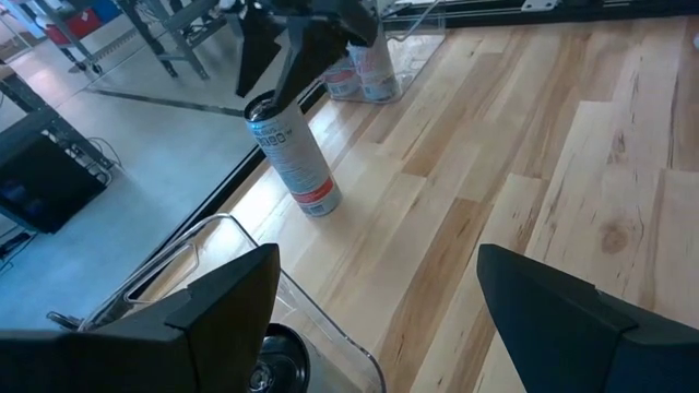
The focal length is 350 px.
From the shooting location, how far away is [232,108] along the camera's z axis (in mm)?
2879

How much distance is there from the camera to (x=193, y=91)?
338.0cm

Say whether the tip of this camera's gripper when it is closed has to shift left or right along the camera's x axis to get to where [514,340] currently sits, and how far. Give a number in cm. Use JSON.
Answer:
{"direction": "right", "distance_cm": 3.1}

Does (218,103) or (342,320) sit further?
(218,103)

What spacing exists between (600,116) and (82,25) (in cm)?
448.9

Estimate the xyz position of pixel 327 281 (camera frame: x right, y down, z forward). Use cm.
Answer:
(-2.7, 8.9, 38.8)

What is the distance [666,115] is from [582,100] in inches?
3.37

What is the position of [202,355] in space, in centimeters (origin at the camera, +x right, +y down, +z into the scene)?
(-2.7, 2.8, 6.2)

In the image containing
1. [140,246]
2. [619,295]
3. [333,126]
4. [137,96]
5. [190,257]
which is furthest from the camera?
[137,96]

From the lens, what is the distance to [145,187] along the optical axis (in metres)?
2.51

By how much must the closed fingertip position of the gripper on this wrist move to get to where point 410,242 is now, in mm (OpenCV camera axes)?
(53, 28, 277)

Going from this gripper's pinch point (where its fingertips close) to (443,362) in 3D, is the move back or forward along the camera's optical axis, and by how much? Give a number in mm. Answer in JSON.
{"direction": "forward", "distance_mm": 187}

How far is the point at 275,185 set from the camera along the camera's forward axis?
528 millimetres

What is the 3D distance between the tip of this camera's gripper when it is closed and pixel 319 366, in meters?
0.10

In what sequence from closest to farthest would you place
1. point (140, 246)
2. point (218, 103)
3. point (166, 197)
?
point (140, 246), point (166, 197), point (218, 103)

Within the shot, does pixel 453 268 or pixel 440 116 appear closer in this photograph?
pixel 453 268

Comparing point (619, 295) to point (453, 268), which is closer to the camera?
point (619, 295)

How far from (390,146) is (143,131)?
3290 mm

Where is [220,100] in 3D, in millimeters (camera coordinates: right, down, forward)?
(-1143, -855, 3055)

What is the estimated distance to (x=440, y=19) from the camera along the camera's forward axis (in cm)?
66.1

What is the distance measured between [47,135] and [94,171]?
403 millimetres

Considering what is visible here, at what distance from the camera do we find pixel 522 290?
0.08 metres

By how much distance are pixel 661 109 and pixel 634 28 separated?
188mm

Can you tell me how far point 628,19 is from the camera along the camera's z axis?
52.4 centimetres

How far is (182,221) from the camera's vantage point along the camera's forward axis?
0.52m

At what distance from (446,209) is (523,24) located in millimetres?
421

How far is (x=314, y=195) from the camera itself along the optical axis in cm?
42.0
